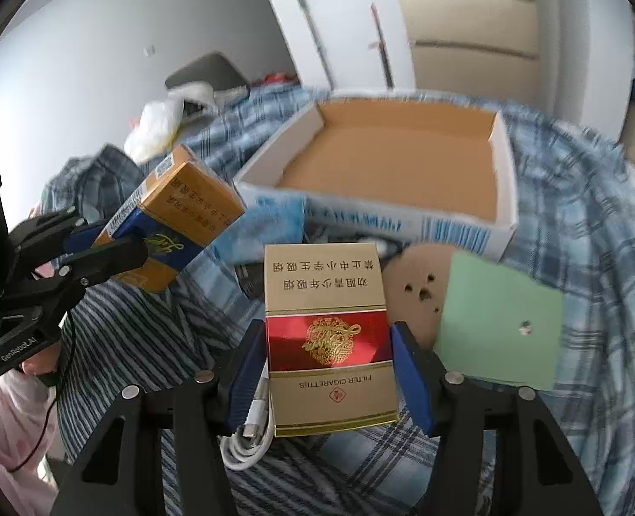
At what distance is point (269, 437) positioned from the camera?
0.109 metres

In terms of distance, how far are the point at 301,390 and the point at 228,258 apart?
129 mm

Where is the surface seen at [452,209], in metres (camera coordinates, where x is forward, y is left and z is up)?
(0.199, -0.113, 0.041)

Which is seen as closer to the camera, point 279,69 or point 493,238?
point 493,238

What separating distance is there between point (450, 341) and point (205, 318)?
0.180m

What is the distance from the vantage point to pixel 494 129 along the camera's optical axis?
8.36 inches

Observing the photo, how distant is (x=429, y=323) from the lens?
139 mm

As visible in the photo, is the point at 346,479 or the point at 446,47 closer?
the point at 346,479

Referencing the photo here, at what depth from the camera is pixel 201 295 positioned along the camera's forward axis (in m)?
0.222

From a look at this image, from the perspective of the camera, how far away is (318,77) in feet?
4.959

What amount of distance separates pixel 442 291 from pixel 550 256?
106 mm

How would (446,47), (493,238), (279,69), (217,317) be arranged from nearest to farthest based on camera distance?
1. (493,238)
2. (217,317)
3. (446,47)
4. (279,69)

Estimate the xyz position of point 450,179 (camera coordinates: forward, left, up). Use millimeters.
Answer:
(218, -125, 74)

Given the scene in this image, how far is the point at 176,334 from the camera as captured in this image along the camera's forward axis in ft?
0.586

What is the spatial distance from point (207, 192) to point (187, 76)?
1.173 m

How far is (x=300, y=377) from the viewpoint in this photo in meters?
0.102

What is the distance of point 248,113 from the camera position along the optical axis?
0.410m
